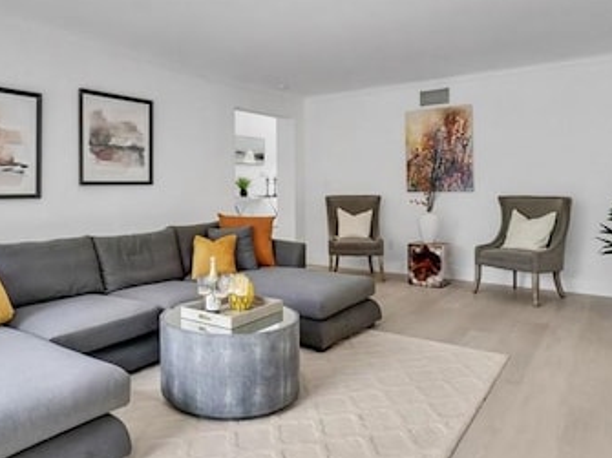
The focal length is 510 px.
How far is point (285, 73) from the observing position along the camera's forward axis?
5.59 m

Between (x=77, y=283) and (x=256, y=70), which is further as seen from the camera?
(x=256, y=70)

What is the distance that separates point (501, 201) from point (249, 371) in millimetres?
4190

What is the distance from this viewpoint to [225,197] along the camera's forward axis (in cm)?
575

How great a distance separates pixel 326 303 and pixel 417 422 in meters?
1.07

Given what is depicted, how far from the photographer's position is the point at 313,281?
382 cm

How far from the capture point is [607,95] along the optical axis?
5.52 m

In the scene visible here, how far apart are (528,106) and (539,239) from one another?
4.95 ft

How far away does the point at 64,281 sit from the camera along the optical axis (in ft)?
10.6

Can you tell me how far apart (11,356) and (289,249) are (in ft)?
9.32

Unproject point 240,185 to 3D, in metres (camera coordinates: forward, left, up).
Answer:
(8.03, 1.10, 0.72)

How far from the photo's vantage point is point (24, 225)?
3.61 m

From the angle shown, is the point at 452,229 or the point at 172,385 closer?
the point at 172,385

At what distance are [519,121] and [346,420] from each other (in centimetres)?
445

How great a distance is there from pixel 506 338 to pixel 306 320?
1.55 metres

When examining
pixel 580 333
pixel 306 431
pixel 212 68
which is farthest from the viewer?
pixel 212 68

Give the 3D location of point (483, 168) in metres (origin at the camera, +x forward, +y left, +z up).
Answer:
(6.16, -1.95, 0.72)

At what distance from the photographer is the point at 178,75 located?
498 cm

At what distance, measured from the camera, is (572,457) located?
8.02 feet

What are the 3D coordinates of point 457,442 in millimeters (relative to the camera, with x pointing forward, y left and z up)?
(2506, -647, -946)

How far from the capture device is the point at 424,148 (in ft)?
21.2

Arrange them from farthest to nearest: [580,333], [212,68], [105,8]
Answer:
1. [212,68]
2. [580,333]
3. [105,8]
